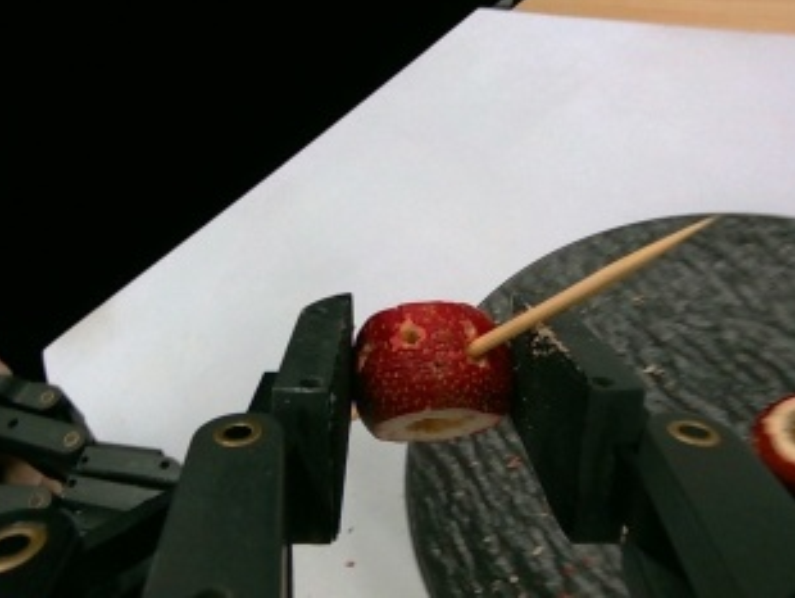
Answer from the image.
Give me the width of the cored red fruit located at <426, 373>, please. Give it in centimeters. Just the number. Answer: 2.6
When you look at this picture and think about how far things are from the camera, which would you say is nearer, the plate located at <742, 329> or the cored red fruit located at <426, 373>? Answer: cored red fruit
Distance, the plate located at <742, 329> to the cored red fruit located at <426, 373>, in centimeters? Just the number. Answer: 18.0
